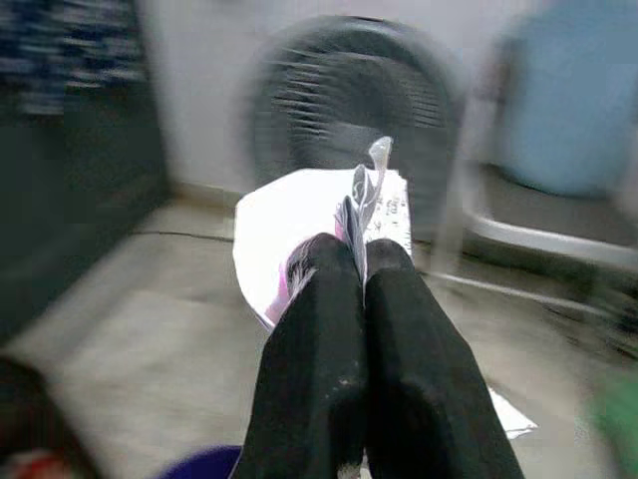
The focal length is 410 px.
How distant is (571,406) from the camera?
36.12 inches

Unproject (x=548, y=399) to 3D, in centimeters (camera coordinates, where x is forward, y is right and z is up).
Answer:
(92.7, 53.1, -37.1)

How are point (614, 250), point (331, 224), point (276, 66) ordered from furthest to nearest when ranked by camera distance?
point (614, 250) → point (276, 66) → point (331, 224)

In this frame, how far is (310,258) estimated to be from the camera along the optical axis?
8.4 centimetres

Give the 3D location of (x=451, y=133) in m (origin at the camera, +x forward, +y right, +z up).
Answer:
(0.448, 0.148, 0.116)

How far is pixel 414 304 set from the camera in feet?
0.222

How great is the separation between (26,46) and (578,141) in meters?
1.187

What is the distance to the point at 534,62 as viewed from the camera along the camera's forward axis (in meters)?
0.913

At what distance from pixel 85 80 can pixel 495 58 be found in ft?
3.242

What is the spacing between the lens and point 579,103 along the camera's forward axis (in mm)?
895

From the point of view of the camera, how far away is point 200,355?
3.150ft

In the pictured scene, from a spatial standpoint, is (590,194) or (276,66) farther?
(590,194)

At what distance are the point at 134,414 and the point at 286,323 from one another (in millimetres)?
946

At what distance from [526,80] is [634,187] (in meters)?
0.359

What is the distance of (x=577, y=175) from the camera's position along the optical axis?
0.929 m

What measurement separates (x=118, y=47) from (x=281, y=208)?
1.093 meters

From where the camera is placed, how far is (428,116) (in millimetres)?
445

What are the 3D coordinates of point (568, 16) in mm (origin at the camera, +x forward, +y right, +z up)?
(880, 548, 484)

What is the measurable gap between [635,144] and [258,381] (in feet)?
3.687

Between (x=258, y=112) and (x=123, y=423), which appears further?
(x=123, y=423)

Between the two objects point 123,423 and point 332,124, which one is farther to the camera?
point 123,423

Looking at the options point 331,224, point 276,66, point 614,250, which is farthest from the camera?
point 614,250

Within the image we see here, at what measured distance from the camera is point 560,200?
0.936 m
